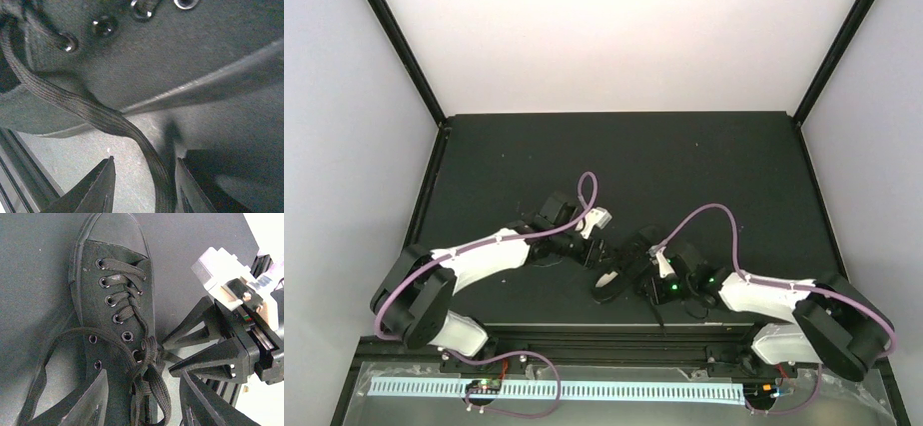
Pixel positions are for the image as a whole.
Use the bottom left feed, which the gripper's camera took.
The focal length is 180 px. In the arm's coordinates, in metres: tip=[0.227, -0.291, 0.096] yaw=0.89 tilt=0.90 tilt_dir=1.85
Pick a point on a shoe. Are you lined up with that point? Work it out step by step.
Shoe: pixel (111, 279)
Where the gripper would land if lowered straight down: (115, 377)
Gap right in the image ≈ -0.005 m
Gap up in the image ≈ 0.077 m
Image right, in the arm's axes = (cos(yaw), sin(yaw)) = (cos(0.89), sin(0.89)) = (0.629, 0.777)
Image up, in the arm's axes = (-sin(yaw), cos(yaw)) = (-0.777, 0.629)
Move = gap right * image right + gap up * image up = -0.005 * (0.629, 0.777) + 0.077 * (-0.777, 0.629) = (-0.063, 0.045) m
New position = tip + move = (0.227, -0.291) + (-0.063, 0.045) = (0.164, -0.246) m
Distance to move = sqrt((-0.063)^2 + 0.045^2) = 0.077 m
Lined up (within 0.02 m)? 0.077 >= 0.02, so no
